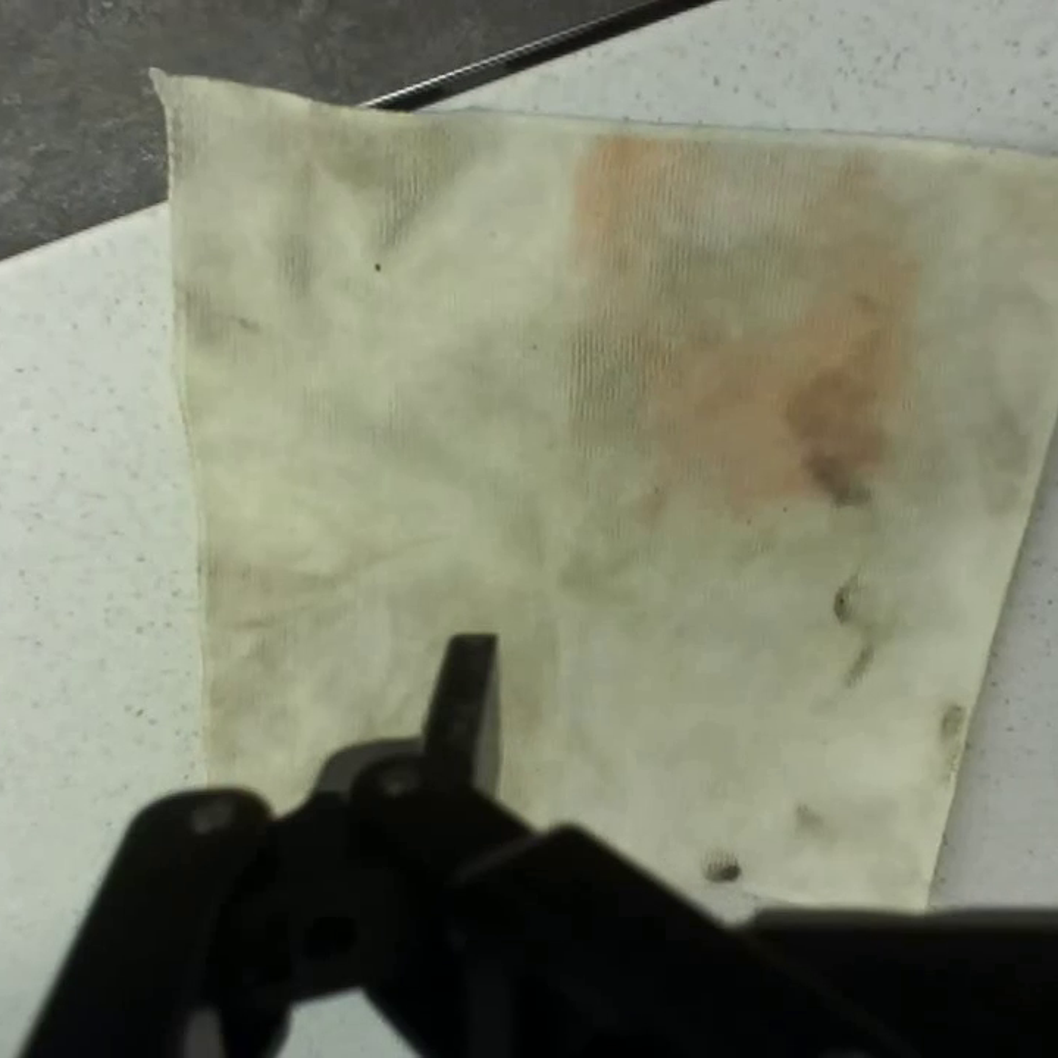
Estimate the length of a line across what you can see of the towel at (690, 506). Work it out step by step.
Actual span: about 28.4 cm
Endpoints: (195, 464), (1020, 535)
Span in the image = sqrt((1020 - 195)^2 + (535 - 464)^2) = 828 px
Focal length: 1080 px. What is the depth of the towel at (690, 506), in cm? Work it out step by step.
Distance = focal length * actual span / span in the image = 1080 * 28.4 / 828 = 37.0 cm
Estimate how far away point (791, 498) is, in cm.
37.0
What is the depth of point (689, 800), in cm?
42.3
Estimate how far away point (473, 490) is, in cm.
36.9
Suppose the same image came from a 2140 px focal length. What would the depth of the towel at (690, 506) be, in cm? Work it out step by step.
Distance = focal length * actual span / span in the image = 2140 * 28.4 / 828 = 73.4 cm
